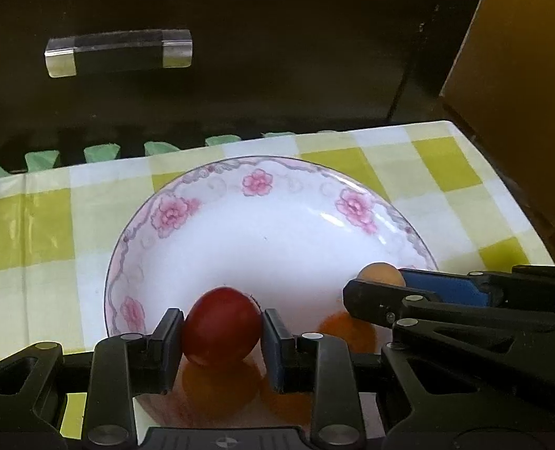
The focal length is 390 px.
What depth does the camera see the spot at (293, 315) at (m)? 0.217m.
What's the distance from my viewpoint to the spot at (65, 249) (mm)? 213mm.
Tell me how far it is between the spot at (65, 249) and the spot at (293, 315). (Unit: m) 0.142m.
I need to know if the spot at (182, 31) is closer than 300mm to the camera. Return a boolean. True
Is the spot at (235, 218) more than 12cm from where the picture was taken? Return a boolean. True
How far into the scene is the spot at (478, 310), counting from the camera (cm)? 11.8cm.
